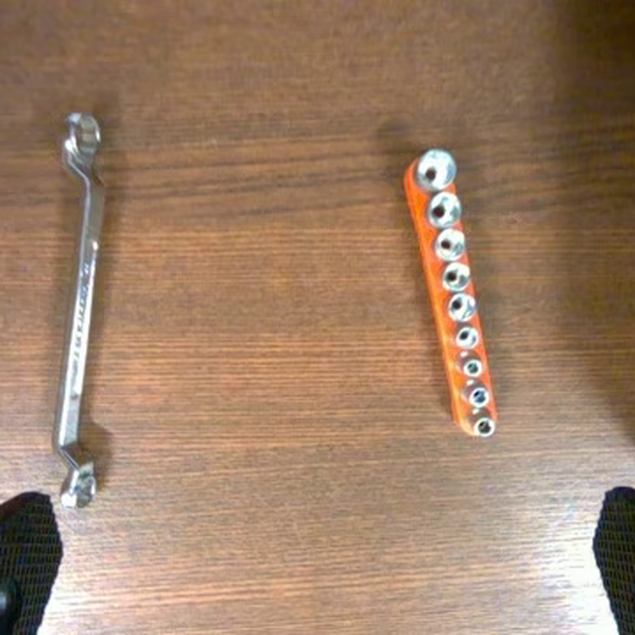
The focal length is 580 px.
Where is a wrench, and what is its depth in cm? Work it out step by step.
Position in the image: (80, 140)
Edges: (73, 507), (84, 114)
Span in the image = √((84 - 73)² + (507 - 114)²) = 393 px
Actual span ≈ 16.2 cm
Distance = focal length · actual span / span in the image = 580 · 16.2 / 393 = 23.9 cm
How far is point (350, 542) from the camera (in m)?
0.259
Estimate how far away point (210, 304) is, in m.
0.249
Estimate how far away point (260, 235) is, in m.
0.248
